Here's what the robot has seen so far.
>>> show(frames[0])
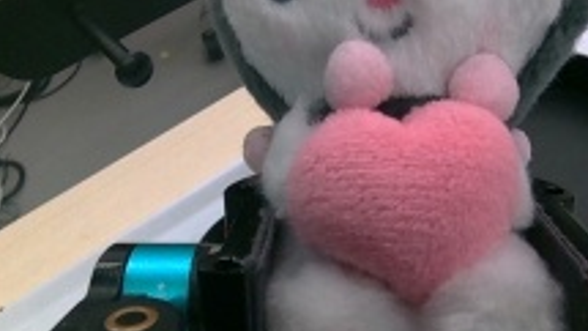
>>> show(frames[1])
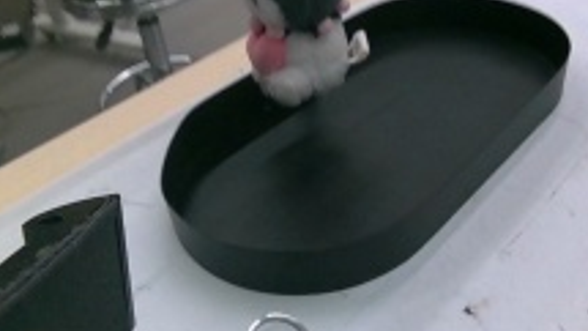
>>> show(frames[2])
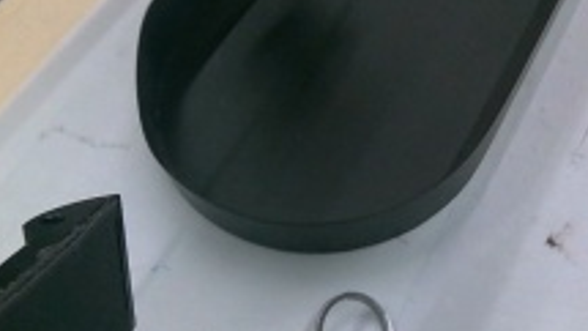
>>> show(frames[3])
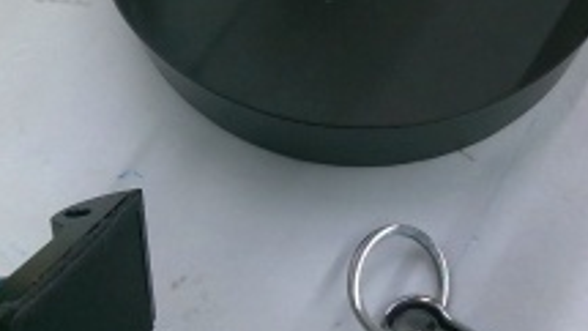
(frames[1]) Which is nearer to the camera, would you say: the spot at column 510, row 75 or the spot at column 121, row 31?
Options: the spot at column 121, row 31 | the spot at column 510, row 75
the spot at column 510, row 75
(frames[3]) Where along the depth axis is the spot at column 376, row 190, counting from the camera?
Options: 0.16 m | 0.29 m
0.16 m
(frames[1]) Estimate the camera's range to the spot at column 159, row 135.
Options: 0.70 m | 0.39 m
0.39 m
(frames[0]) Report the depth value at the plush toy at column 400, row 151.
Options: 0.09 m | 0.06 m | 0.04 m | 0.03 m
0.06 m
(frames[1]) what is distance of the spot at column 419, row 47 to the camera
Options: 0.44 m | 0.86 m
0.44 m
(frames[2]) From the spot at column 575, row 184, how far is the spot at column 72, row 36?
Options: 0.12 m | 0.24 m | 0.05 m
0.24 m
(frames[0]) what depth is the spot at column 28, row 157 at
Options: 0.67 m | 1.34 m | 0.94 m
1.34 m
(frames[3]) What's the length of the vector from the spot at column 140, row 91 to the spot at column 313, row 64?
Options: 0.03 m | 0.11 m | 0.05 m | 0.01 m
0.05 m
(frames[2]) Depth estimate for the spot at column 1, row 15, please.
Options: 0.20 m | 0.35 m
0.35 m
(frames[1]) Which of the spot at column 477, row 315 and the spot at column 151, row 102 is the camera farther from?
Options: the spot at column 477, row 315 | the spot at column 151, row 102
the spot at column 151, row 102
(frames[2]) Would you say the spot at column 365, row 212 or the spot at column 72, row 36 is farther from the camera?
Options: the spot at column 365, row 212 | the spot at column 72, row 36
the spot at column 72, row 36
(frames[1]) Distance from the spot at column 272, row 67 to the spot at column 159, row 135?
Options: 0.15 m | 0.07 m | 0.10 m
0.10 m
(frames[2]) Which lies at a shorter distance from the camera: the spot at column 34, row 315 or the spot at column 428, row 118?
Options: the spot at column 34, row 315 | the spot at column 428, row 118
the spot at column 34, row 315
